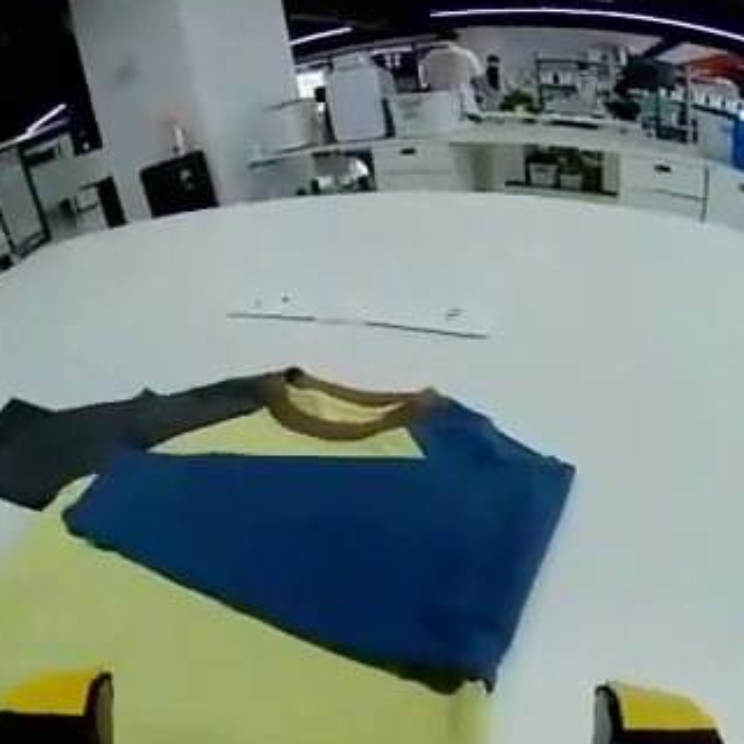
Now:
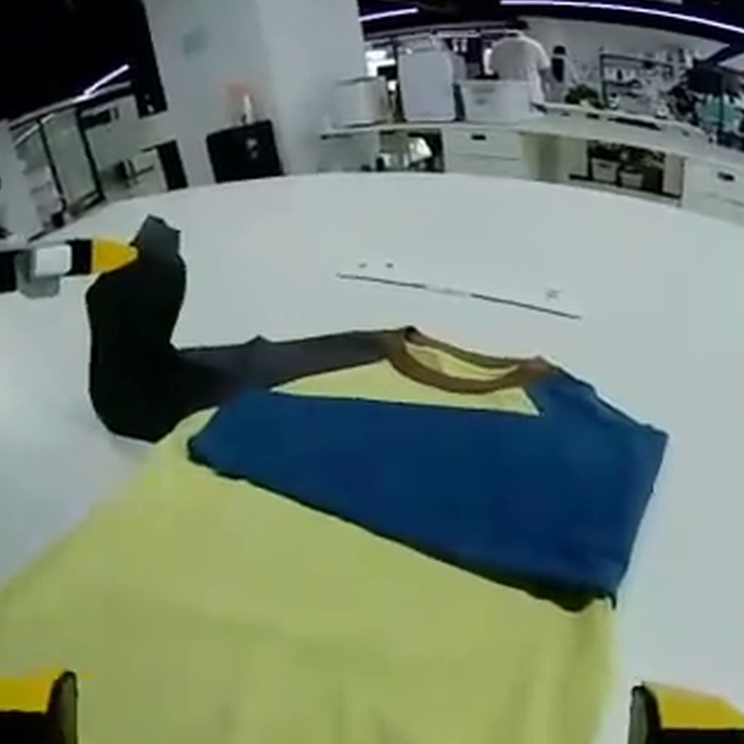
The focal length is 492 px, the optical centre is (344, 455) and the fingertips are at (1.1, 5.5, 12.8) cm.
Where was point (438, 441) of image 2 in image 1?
[309, 499]
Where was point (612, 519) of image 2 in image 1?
[495, 581]
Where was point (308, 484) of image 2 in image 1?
[173, 556]
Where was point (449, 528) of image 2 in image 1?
[312, 602]
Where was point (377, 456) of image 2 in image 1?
[244, 521]
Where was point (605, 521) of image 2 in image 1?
[487, 584]
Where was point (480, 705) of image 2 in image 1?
out of view
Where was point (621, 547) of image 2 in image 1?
[504, 615]
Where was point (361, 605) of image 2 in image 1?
[218, 690]
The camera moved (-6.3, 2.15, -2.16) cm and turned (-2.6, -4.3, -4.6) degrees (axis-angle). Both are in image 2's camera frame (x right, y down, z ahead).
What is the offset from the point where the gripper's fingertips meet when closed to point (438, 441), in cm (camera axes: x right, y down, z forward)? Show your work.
Same point in image 1: (309, 499)
Lens distortion: small
Corrected for the turn = (309, 499) rotated by (2.6, 4.3, 4.6) degrees = (343, 475)
Shift in x = 343 - 438 = -95 px
Pixels from centre = 343 - 344 = -1 px
Depth = (focal length × move right - pixels from centre × move ahead) / shift = (492 × (-6.3) - (-1) × (-2.16)) / (-95) = (-3099.6 - 2.16) / (-95) = -3101.76 / (-95) = 32.7 cm
Right of the camera = (x - centre x) × depth / focal length = (438 - 344) × 32.7 / 492 = 6.2 cm
Down from the camera = (y - centre y) × depth / focal length = (441 - 455) × 32.7 / 492 = -0.9 cm
Offset = (right, down, depth) - fingertips = (6.2, -0.9, 32.7) - (1.1, 5.5, 12.8) = (5.1, -6.4, 19.9) cm
Is that point where the fingertips would close? no
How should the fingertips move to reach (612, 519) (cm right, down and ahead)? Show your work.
Same point in image 1: (495, 581)
Lens distortion: too large to triangulate
Estimated depth ≈ 24.5 cm
Right of the camera ≈ 15.0 cm
Down from the camera ≈ 3.6 cm
Offset = (right, down, depth) - fingertips = (15.0, 3.6, 24.5) - (1.1, 5.5, 12.8) = (13.9, -1.9, 11.7) cm
Is that point where the fingertips would close? no
